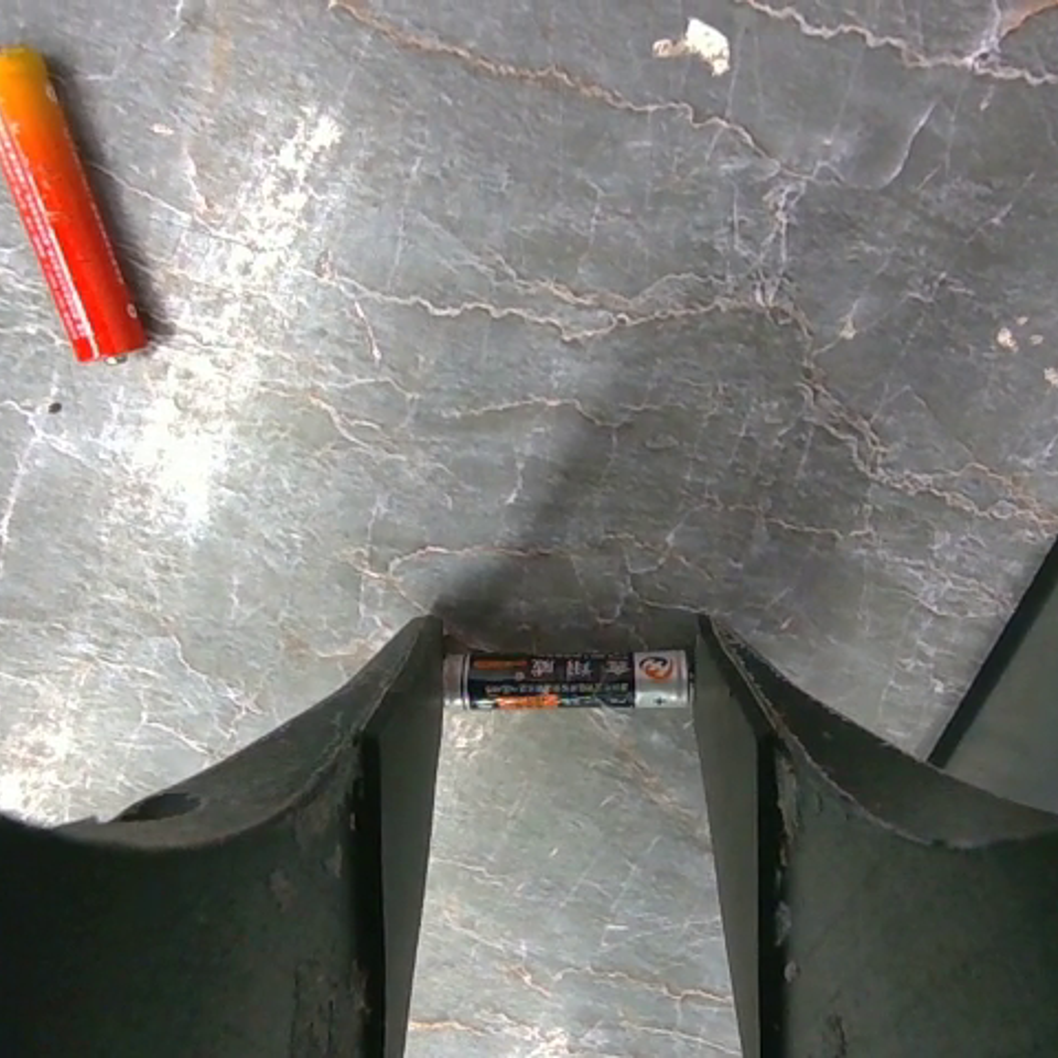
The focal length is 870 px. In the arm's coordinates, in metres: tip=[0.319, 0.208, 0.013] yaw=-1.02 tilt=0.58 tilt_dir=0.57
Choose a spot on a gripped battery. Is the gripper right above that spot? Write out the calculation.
Gripped battery: at (651, 677)
Spot straight below the gripper: (567, 628)
Error right in the image: about 0.015 m
Error up in the image: about -0.007 m
Image right, in the arm's axes = (cos(yaw), sin(yaw)) = (cos(-1.02), sin(-1.02)) = (0.523, -0.852)
Image up, in the arm's axes = (-sin(yaw), cos(yaw)) = (0.852, 0.523)
Move = error right * image right + error up * image up = 0.015 * (0.523, -0.852) + (-0.007) * (0.852, 0.523) = (0.002, -0.016) m
New position = tip + move = (0.319, 0.208) + (0.002, -0.016) = (0.321, 0.192) m
Length of the move = sqrt(0.002^2 + (-0.016)^2) = 0.016 m
Lined up (within 0.02 m)? 0.016 < 0.02, so yes
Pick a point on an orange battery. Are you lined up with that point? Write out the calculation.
Orange battery: at (7, 78)
Spot straight below the gripper: (567, 628)
Error right in the image: about -0.076 m
Error up in the image: about 0.087 m
Image right, in the arm's axes = (cos(yaw), sin(yaw)) = (cos(-1.02), sin(-1.02)) = (0.523, -0.852)
Image up, in the arm's axes = (-sin(yaw), cos(yaw)) = (0.852, 0.523)
Move = error right * image right + error up * image up = -0.076 * (0.523, -0.852) + 0.087 * (0.852, 0.523) = (0.034, 0.110) m
New position = tip + move = (0.319, 0.208) + (0.034, 0.110) = (0.353, 0.318) m
Length of the move = sqrt(0.034^2 + 0.110^2) = 0.115 m
Lined up (within 0.02 m)? 0.115 >= 0.02, so no
